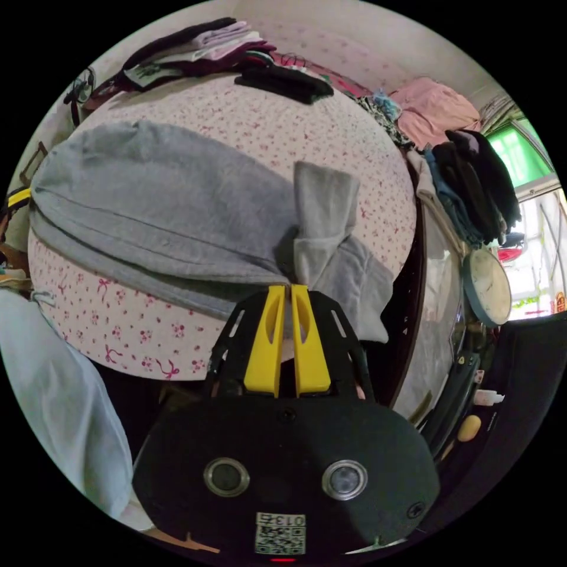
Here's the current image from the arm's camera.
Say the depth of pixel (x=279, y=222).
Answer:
25.7 centimeters
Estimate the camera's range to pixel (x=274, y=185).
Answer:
26.6 centimeters
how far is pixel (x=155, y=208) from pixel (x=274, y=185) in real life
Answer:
20.8 centimeters
